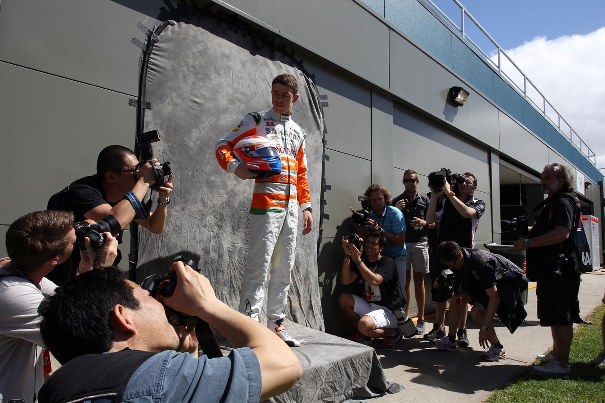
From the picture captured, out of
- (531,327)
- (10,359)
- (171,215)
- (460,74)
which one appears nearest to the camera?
(10,359)

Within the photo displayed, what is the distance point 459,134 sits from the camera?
24.9 ft

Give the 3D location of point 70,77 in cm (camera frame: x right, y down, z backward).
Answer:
(-151, -81, -258)

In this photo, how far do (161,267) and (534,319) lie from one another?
5.60 metres

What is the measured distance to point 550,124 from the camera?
1409cm

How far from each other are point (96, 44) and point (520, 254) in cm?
649

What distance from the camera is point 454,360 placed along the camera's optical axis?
3.85m

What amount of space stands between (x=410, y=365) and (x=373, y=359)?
985 millimetres

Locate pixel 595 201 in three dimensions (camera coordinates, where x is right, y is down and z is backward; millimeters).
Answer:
(15148, 24, -20531)

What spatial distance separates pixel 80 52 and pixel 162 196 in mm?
1138

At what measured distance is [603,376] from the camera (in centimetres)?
340

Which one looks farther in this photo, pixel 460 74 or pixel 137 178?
pixel 460 74

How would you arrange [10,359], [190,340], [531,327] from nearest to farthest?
[190,340]
[10,359]
[531,327]

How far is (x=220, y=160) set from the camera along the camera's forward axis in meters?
2.81

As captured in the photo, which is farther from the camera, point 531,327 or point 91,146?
point 531,327

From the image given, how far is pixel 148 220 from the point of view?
259cm

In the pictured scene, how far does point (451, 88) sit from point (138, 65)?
5792mm

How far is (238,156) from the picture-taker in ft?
9.25

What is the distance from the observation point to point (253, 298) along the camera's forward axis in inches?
106

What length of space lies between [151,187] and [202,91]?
1.26 meters

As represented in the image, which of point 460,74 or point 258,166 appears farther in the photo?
point 460,74

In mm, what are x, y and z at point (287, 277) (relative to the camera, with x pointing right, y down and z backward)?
(-112, 550, -2889)

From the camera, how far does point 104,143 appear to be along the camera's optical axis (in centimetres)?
271
